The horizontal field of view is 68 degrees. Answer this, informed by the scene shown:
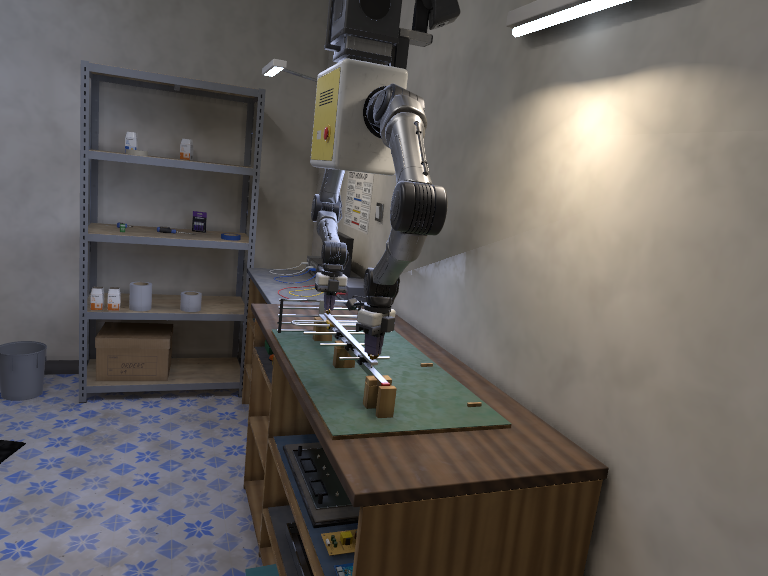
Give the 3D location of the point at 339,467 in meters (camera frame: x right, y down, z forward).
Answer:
(-0.089, 0.359, 1.133)

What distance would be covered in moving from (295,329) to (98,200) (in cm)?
201.1

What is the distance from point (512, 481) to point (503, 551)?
16.5cm

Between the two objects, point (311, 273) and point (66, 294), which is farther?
point (66, 294)

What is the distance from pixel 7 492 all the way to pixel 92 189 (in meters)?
1.748

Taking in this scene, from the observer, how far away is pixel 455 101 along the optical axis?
199.6 cm

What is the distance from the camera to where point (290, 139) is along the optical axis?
365.5 cm

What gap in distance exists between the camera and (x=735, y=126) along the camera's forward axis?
3.304 ft

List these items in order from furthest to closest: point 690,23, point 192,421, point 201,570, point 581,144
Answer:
point 192,421, point 201,570, point 581,144, point 690,23

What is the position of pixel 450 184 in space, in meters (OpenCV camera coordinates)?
(0.236, -0.367, 2.010)

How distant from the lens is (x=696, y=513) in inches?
41.51

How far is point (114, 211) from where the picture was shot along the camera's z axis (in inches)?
133.51

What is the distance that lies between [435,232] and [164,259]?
9.336 feet

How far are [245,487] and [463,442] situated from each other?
4.842 ft

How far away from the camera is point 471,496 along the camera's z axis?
1.138 metres

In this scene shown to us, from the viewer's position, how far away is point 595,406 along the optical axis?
1.307 metres

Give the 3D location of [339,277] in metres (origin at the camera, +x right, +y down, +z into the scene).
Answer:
(-0.142, -0.034, 1.809)

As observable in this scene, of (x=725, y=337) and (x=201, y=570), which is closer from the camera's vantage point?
(x=725, y=337)

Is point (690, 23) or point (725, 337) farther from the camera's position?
point (690, 23)

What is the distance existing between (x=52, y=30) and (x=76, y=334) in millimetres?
1733

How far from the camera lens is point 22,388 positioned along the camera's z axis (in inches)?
120.67

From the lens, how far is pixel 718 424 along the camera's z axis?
1.019 m

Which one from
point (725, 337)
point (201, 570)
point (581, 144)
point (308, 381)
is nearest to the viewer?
point (725, 337)
